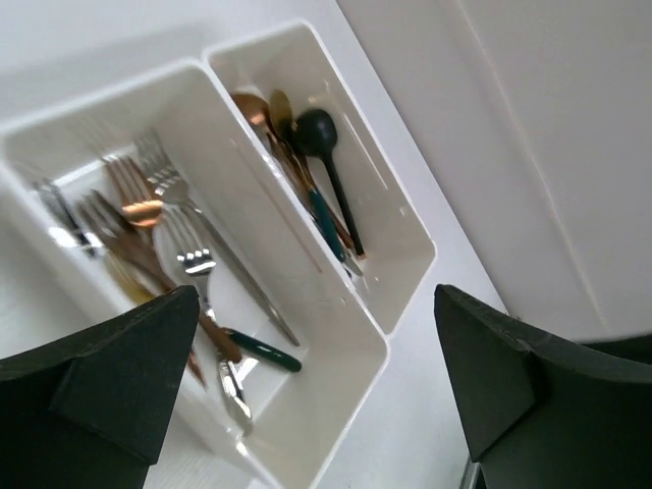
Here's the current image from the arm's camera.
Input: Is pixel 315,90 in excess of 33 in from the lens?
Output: no
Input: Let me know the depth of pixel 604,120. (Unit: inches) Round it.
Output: 19 in
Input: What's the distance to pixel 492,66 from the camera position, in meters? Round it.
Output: 0.52 m
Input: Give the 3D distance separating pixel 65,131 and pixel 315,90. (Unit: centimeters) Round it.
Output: 23 cm
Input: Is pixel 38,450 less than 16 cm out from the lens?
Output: yes
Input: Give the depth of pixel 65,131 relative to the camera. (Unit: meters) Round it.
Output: 0.21 m
